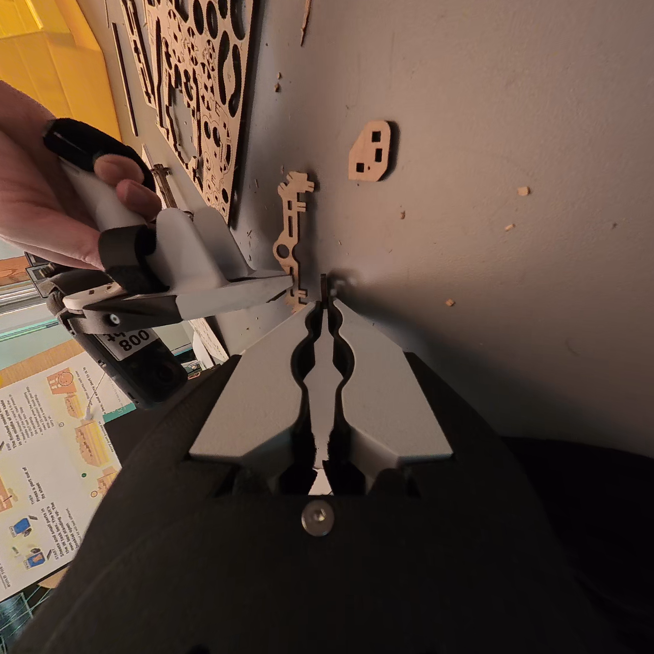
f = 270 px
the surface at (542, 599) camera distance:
4.1cm
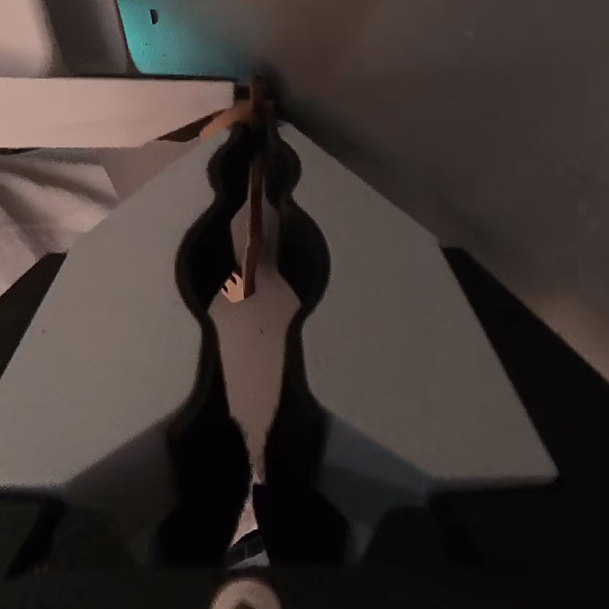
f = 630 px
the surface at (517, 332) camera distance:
8.6cm
